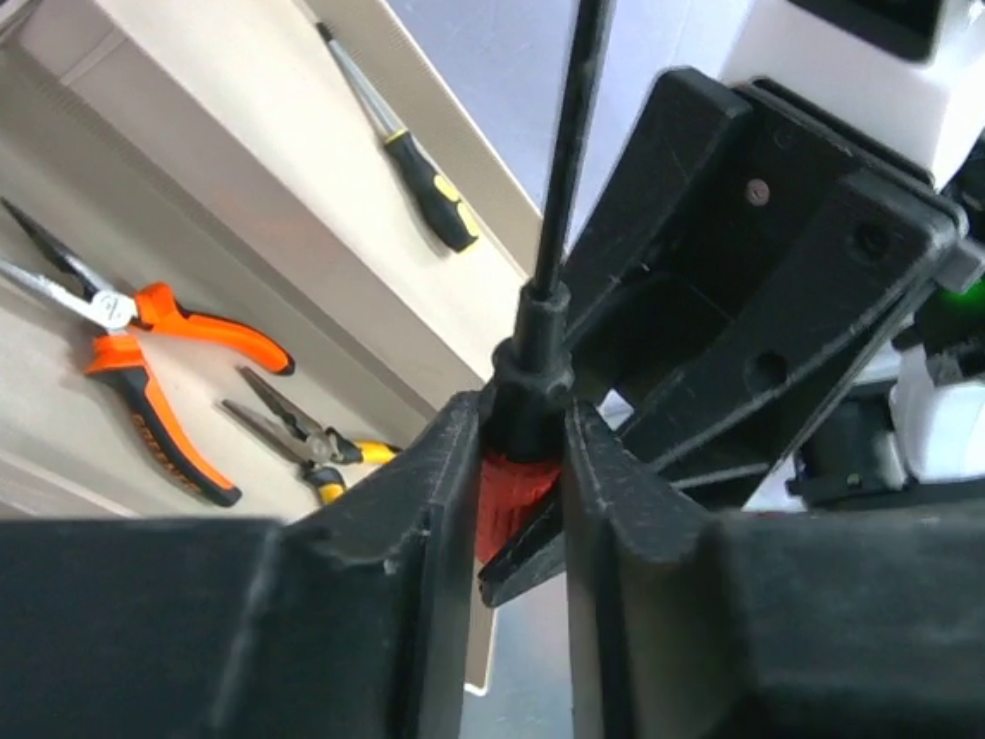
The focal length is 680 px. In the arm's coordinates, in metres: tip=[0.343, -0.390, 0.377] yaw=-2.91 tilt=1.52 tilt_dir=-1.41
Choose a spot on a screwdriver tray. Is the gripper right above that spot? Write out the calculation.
Screwdriver tray: at (169, 117)
Spot straight below the gripper: (36, 560)
Gap right in the picture ≈ -0.049 m (as if seen from straight overhead; perspective puts the point's pixel right of the landing spot)
Gap up in the picture ≈ 0.140 m
Picture right, in the arm's axes = (cos(yaw), sin(yaw)) = (cos(-2.91), sin(-2.91)) = (-0.973, -0.230)
Picture up, in the arm's axes = (-sin(yaw), cos(yaw)) = (0.230, -0.973)
Move = gap right × picture right + gap up × picture up = -0.049 × (-0.973, -0.230) + 0.140 × (0.230, -0.973) = (0.080, -0.125) m
New position = tip + move = (0.343, -0.390) + (0.080, -0.125) = (0.423, -0.515) m
Distance to move = √(0.080² + (-0.125)²) = 0.148 m
Lined up (within 0.02 m)? 0.148 ≥ 0.02, so no
